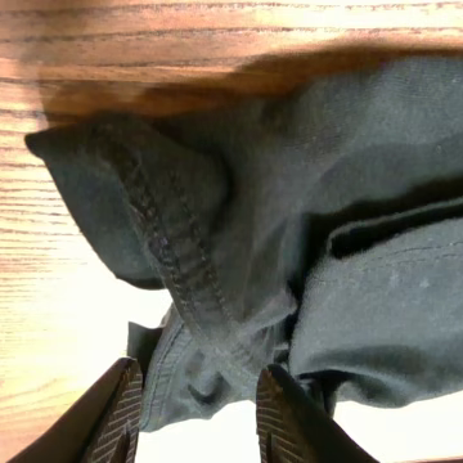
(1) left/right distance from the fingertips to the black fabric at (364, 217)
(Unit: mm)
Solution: Right by 56 millimeters.
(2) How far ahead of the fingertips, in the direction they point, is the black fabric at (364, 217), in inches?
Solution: 2.3 inches.
